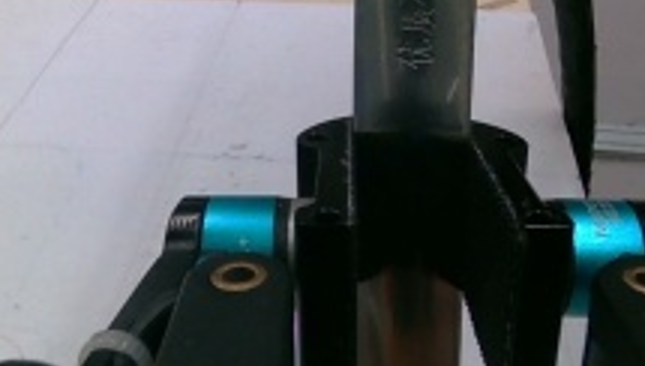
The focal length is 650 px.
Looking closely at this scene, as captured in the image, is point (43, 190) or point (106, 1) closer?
point (43, 190)

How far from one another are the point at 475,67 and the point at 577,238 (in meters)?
0.41

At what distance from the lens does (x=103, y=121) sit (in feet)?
1.44

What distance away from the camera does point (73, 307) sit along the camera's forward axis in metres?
0.33

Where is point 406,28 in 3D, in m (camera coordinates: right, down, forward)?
(0.014, -0.026, 0.106)

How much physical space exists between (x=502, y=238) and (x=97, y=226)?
32.7 centimetres

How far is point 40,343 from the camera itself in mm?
321

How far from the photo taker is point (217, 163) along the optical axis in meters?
0.41

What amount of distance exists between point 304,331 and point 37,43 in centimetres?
50.3

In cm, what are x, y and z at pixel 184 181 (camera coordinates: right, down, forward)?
(-8.3, -0.1, 39.6)

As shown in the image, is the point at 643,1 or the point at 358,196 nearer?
the point at 358,196

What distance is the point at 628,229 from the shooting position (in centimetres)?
8.1

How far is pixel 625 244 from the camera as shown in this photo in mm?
80

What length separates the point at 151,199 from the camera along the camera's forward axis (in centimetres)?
38.7

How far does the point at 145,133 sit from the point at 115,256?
102 mm

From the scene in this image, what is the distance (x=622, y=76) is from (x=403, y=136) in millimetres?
1550

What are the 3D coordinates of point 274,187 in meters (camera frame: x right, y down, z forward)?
(-0.028, 0.002, 0.389)

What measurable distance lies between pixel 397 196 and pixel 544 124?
34.6cm

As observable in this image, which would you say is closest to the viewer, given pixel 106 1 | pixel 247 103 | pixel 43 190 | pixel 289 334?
pixel 289 334

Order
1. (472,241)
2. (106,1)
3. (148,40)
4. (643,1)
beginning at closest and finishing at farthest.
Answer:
(472,241) < (148,40) < (106,1) < (643,1)

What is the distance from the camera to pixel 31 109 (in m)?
0.45

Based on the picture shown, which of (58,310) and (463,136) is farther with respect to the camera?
(58,310)

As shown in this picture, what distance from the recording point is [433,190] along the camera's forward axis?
106 millimetres
